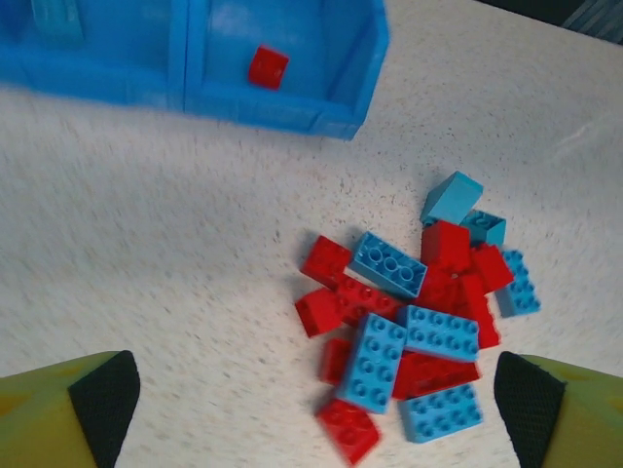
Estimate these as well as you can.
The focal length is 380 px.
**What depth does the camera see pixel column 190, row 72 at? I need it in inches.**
Maybe 11.2 in.

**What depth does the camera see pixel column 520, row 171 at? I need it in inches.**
Maybe 17.9 in.

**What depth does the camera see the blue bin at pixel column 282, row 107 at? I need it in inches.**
Maybe 12.4 in.

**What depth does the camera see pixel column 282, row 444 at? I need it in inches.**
Maybe 10.7 in.

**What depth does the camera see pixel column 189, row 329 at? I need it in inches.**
Maybe 11.1 in.

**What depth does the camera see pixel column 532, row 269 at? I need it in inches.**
Maybe 15.9 in.

